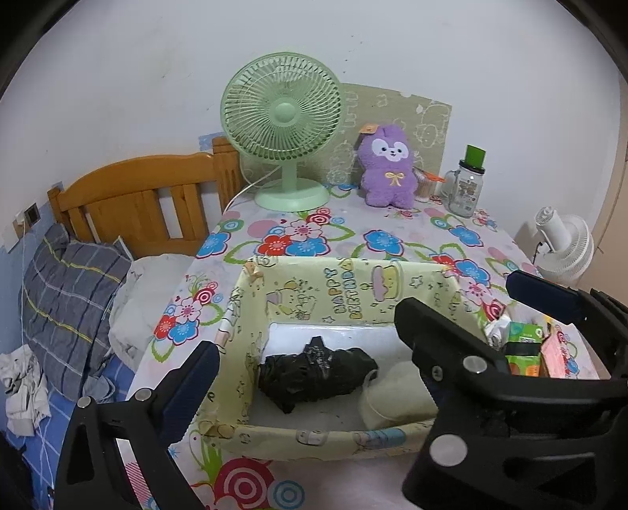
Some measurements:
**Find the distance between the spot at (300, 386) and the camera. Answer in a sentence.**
The spot at (300, 386) sits 6.9 in from the camera.

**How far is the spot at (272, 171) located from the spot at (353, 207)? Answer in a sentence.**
The distance of the spot at (272, 171) from the spot at (353, 207) is about 9.1 in.

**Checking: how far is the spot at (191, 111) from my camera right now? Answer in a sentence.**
Along the camera's viewing axis, the spot at (191, 111) is 20.2 in out.

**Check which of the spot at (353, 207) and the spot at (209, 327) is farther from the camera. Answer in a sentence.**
Of the pair the spot at (353, 207) and the spot at (209, 327), the one farther out is the spot at (353, 207).

